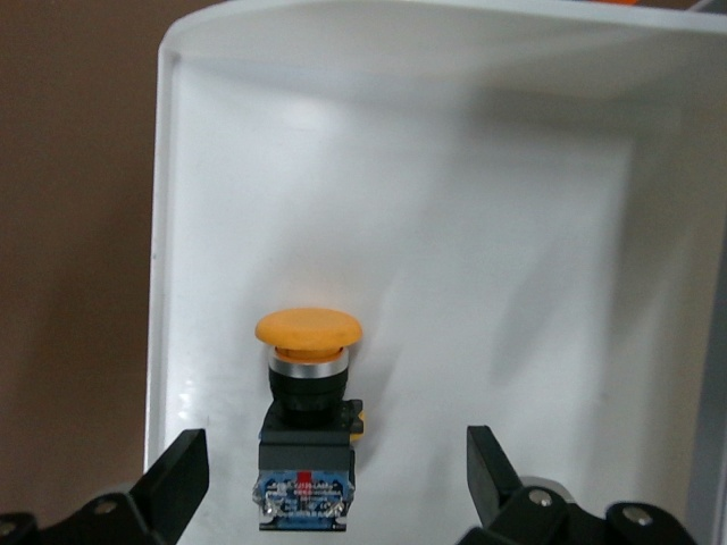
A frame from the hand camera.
I want to know how far the surface at <675, 485> is from the drawer floor @ <477, 227>. Measure in m.
Answer: Straight line: 0.151 m.
Between the surface at <599, 141> and the surface at <92, 425>, what's the distance? Measure in m.
Answer: Around 0.345 m, point to point.
Give me the range from the camera to the drawer floor @ <477, 227>. Measure in m.
Answer: The depth is 0.186 m.
Need depth of the surface at <599, 141> from the camera. Measure in m.
Answer: Roughly 0.184 m.
Measure the surface at <501, 386> to the surface at <165, 103>, straight line. Measure in m.
Answer: Best guess: 0.182 m.
Give me the difference in range between the surface at <501, 386> and the surface at <165, 103>, the first being farther. Measure in m.
Answer: About 0.026 m further away.
Say which is more distant from the camera: the surface at <92, 425> or the surface at <550, 142>.
Answer: The surface at <92, 425>.
